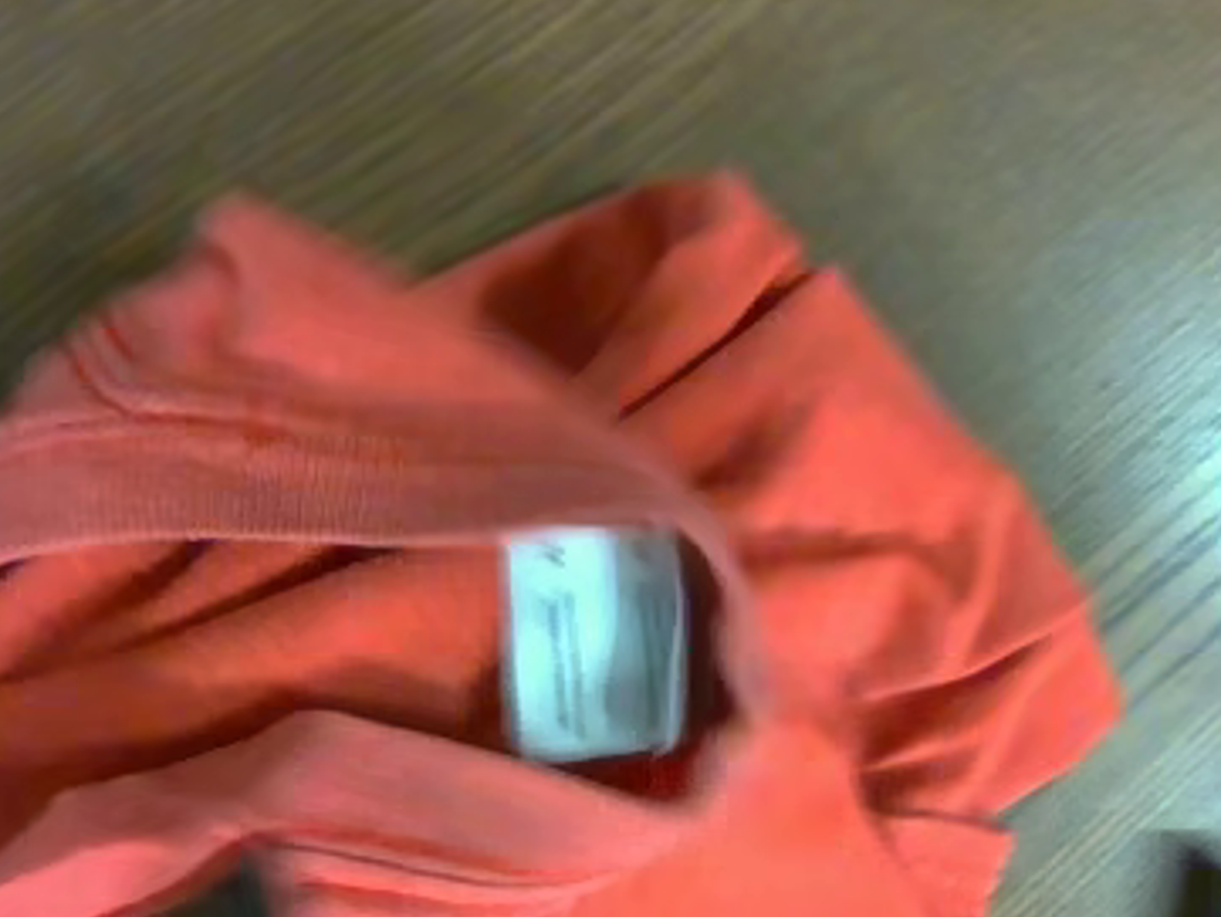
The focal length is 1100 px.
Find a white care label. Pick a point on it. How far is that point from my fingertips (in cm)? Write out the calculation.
Where the fingertips would meet: pixel (719, 894), depth: about 9.5 cm
White care label: pixel (596, 661), depth: about 16.2 cm
Forward = object depth - fingertip depth = 16.2 - 9.5 = 6.7 cm
Right of the fingertips: about -1.9 cm
Down from the fingertips: about -1.1 cm
Distance = sqrt(forward^2 + right^2 + down^2) = sqrt(6.7^2 + (-1.9)^2 + (-1.1)^2) = 7.1 cm
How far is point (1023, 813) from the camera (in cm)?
25.6
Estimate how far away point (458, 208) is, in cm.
22.9
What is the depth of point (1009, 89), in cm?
25.2
